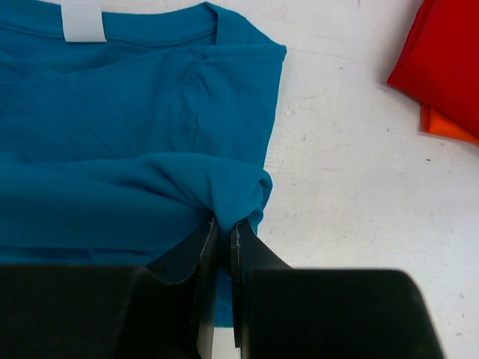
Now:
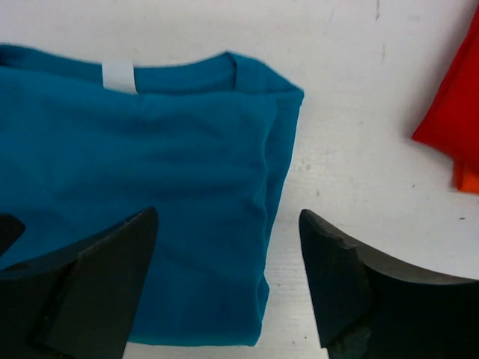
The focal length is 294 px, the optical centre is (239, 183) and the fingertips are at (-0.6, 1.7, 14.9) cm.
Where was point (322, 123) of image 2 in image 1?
[305, 68]
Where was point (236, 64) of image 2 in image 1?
[217, 16]
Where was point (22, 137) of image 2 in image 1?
out of view
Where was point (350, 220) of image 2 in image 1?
[335, 164]
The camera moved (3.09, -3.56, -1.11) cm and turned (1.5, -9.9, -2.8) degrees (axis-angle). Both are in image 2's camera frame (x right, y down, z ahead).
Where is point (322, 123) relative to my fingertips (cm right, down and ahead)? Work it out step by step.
Match in image 1: (305, 68)
Lens distortion: small
Corrected for the turn = (305, 68) rotated by (-1.5, 9.9, 2.8) degrees = (366, 75)
Parallax in y = 75 − 123 = -48 px
Pixels from centre = 75 − 183 = -108 px
Depth = (focal length × move down − pixels from centre × move ahead) ÷ parallax = (294 × (-3.56) − (-108) × (-1.11)) ÷ (-48) = (-1046.64 − 119.88) ÷ (-48) = -1166.52 ÷ (-48) = 24.3 cm
Right of the camera = (x − centre x) × depth ÷ focal length = (322 − 239) × 24.3 ÷ 294 = 6.9 cm
Down from the camera = (y − centre y) × depth ÷ focal length = (123 − 183) × 24.3 ÷ 294 = -5.0 cm
From the fingertips = (right, down, depth) − fingertips = (6.9, -5.0, 24.3) − (-0.6, 1.7, 14.9) = (7.5, -6.7, 9.4) cm
Between the fingers? no
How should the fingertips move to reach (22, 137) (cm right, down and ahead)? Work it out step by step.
Match in image 1: out of view, so can't triangulate
Depth by eye ≈ 19.6 cm
Right of the camera ≈ -14.7 cm
Down from the camera ≈ -3.1 cm
From the fingertips = (right, down, depth) − fingertips = (-14.7, -3.1, 19.6) − (-0.6, 1.7, 14.9) = (-14.1, -4.8, 4.7) cm
Between the fingers? no
